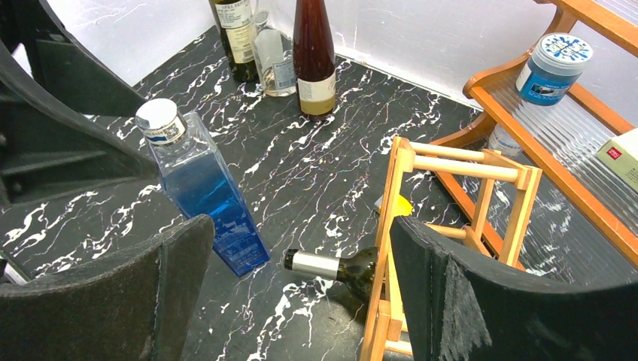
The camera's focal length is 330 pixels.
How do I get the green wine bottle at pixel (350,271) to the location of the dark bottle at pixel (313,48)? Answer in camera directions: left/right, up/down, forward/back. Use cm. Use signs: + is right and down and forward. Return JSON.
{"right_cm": -4.8, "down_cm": -32.3, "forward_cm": 12.3}

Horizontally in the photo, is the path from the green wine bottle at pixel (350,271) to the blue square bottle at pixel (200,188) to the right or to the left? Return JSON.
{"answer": "left"}

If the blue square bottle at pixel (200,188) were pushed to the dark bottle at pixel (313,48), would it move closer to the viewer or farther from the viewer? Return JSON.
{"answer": "farther"}

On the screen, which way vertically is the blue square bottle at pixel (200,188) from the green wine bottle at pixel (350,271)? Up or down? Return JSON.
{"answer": "up"}

